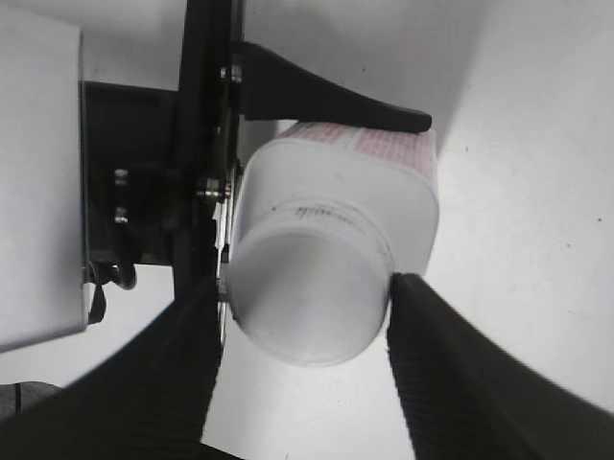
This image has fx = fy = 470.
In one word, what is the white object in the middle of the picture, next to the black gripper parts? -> Bottle
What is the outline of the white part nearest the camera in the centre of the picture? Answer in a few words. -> Round, like a disc
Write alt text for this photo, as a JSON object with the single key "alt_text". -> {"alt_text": "A white bottle with a white cap beside black gripper parts, above a pale speckled surface."}
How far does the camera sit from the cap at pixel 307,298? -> 10.9 centimetres.
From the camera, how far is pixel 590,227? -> 20.5 centimetres.
